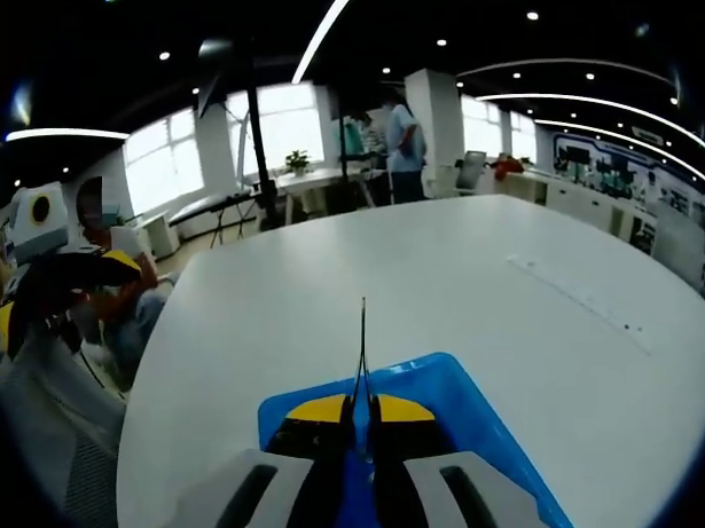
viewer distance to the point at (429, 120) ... 3.154 metres
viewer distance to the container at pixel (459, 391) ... 0.118 metres
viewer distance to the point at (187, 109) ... 2.735 metres
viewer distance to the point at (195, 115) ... 2.848 metres
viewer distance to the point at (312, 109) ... 3.627 metres
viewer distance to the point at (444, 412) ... 0.133 metres
